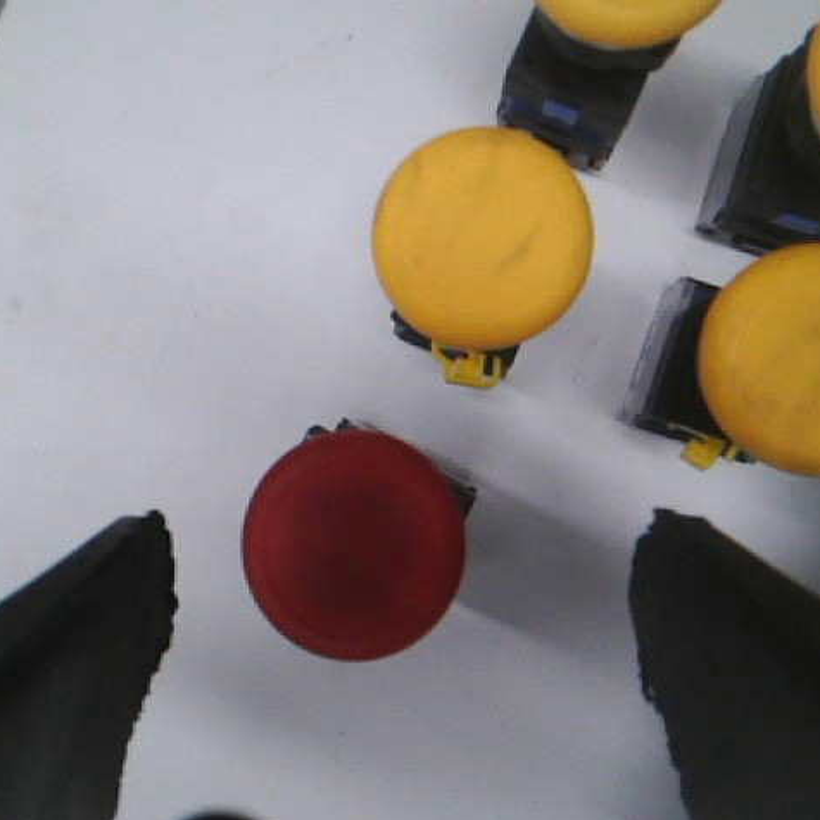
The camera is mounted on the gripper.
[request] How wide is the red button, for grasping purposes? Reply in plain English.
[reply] My estimate is 3.8cm.
